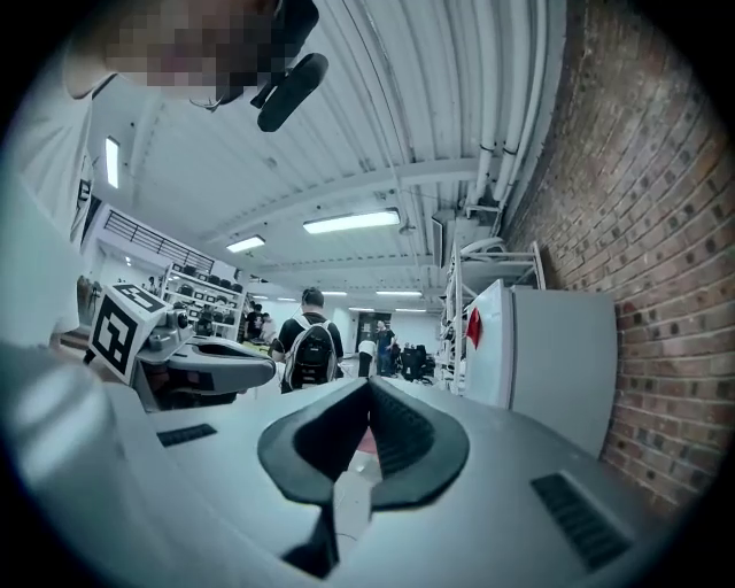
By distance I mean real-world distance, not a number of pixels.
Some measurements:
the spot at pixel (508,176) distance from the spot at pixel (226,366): 195 cm
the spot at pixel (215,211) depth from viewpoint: 252 cm
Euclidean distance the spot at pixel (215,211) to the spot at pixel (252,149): 186 cm
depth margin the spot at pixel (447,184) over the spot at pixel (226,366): 162 cm
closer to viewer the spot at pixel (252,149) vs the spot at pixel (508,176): the spot at pixel (508,176)
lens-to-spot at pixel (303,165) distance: 178 cm
